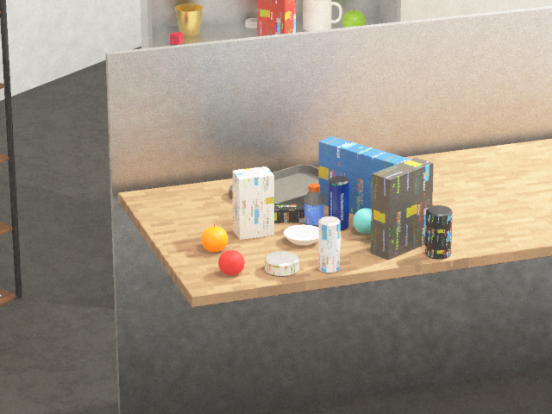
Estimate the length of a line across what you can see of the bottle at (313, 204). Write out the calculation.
Physical size ≈ 10.9 cm
Edges: (313, 184), (313, 225)
Size in the image = 225 − 184 = 41 px
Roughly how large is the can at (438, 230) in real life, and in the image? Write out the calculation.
Physical size ≈ 13.4 cm
Edges: (437, 259), (439, 205)
Size in the image = √((439 − 437)² + (259 − 205)²) = 54 px
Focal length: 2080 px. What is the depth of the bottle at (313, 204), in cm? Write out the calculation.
Depth = focal length × physical size ÷ size in the image = 2080 × 10.9 ÷ 41 = 553.0 cm
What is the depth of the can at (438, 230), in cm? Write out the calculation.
Depth = focal length × physical size ÷ size in the image = 2080 × 13.4 ÷ 54 = 516.1 cm
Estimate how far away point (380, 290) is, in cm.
603.6
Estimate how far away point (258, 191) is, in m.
5.289
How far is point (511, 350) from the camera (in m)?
6.260
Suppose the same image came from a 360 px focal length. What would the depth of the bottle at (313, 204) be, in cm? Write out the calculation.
Depth = focal length × physical size ÷ size in the image = 360 × 10.9 ÷ 41 = 95.7 cm
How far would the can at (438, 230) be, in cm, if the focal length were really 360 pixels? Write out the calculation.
Depth = focal length × physical size ÷ size in the image = 360 × 13.4 ÷ 54 = 89.3 cm
